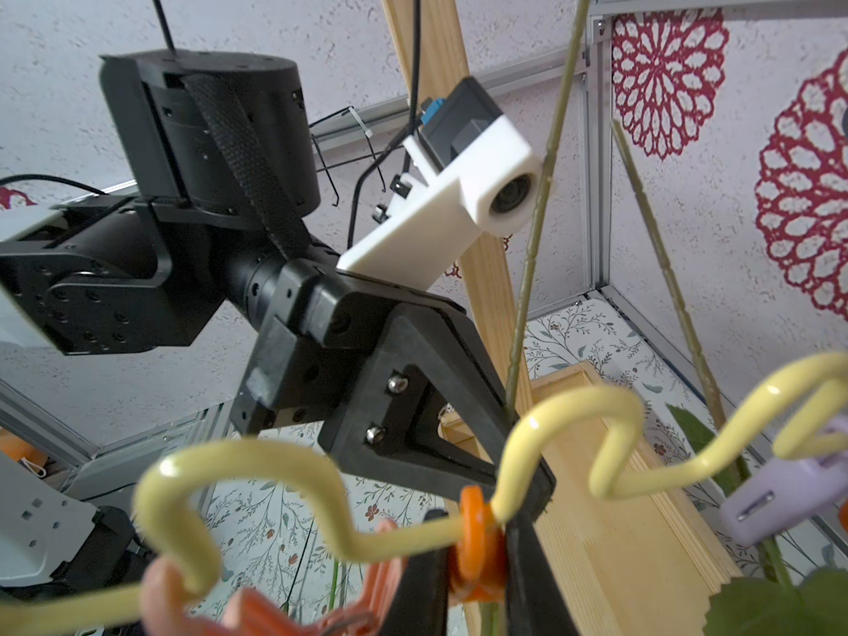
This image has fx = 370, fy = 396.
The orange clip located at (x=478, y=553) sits 1.9 cm from the gripper's fingertips.
